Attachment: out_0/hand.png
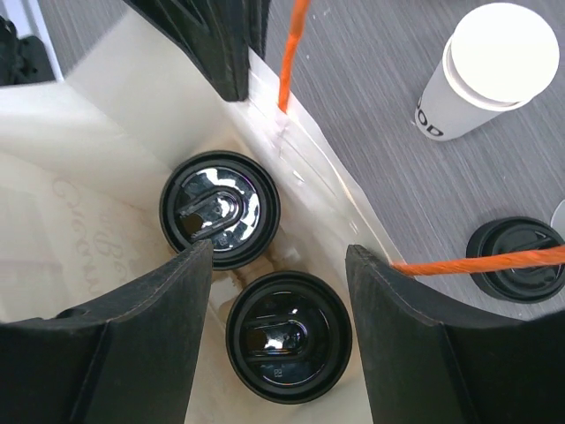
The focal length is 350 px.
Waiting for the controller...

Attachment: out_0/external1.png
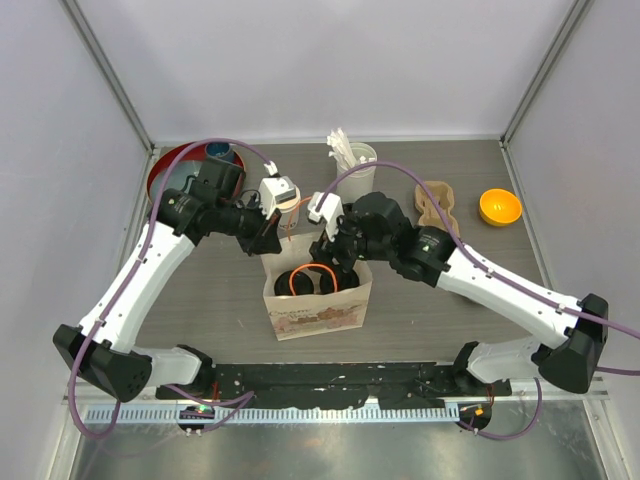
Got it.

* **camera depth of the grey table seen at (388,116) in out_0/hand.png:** 16.1 in
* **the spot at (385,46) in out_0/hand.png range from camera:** 16.7 in
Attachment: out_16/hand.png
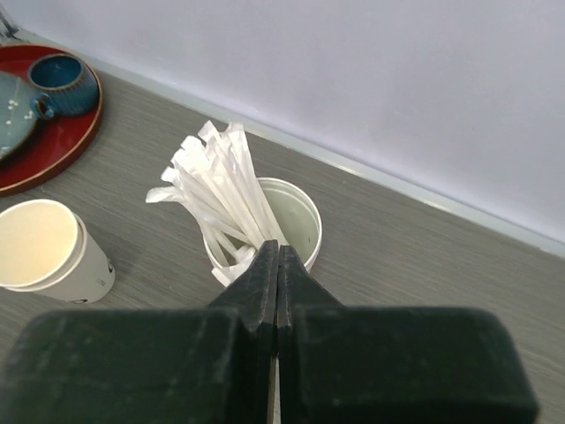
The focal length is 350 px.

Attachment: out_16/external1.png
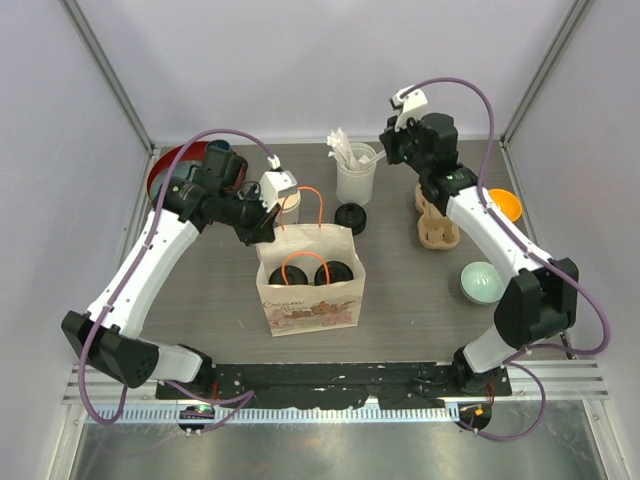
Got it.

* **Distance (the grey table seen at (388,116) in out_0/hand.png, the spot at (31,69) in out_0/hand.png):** 17.2 in
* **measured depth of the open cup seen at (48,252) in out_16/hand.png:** 12.4 in
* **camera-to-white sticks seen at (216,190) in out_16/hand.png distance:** 11.1 in
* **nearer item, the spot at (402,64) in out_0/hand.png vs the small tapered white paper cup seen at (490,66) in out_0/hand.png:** The small tapered white paper cup seen at (490,66) in out_0/hand.png
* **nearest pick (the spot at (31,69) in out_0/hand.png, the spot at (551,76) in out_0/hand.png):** The spot at (551,76) in out_0/hand.png
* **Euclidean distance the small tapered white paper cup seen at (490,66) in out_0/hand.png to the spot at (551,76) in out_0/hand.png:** 2.0 in
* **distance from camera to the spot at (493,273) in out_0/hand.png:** 13.4 in
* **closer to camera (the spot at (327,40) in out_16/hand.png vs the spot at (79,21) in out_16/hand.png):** The spot at (327,40) in out_16/hand.png
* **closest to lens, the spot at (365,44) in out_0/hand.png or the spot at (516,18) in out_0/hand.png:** The spot at (516,18) in out_0/hand.png
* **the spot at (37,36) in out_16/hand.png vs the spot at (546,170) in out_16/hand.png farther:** The spot at (37,36) in out_16/hand.png
